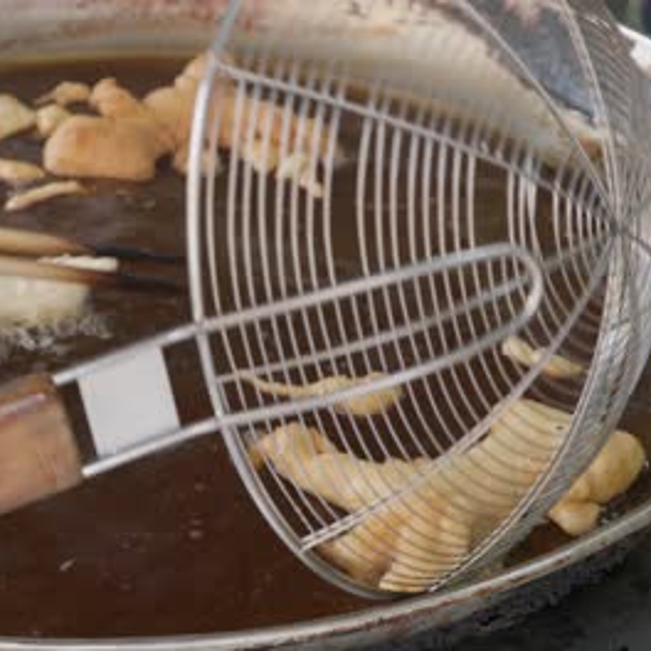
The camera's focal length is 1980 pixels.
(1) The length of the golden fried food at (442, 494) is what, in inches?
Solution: 6.1
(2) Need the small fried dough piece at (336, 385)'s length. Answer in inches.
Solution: 2.8
